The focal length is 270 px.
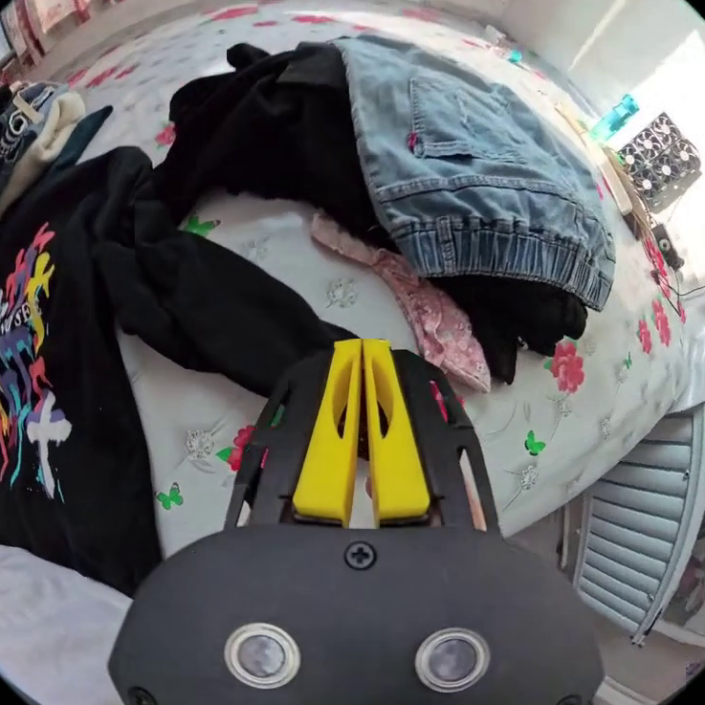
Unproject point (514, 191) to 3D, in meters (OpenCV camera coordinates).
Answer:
(0.184, -0.179, 0.238)

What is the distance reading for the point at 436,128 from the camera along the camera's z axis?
0.810 feet

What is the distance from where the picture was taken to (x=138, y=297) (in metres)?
0.249

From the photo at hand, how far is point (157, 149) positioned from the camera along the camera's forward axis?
326 millimetres

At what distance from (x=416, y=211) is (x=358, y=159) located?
0.321ft

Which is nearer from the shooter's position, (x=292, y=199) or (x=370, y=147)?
(x=370, y=147)

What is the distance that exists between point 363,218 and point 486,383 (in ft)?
0.826

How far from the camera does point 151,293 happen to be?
259 mm

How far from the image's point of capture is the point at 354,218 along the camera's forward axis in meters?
0.304

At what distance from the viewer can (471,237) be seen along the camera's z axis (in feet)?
0.853

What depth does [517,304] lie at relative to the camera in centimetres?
29.0

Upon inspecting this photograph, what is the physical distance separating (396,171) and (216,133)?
0.245 metres

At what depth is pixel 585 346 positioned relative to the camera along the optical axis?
1.204ft

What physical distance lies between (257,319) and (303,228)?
15.0 cm

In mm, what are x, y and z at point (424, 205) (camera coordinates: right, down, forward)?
(78, -158, 257)

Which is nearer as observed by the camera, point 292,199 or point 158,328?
point 158,328

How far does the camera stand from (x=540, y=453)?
0.331 m

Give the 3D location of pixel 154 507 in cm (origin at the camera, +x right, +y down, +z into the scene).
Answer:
(-25.7, 20.5, 25.8)

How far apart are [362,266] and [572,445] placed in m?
0.441

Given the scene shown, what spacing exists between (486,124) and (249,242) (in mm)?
360

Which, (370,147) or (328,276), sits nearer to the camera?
(370,147)
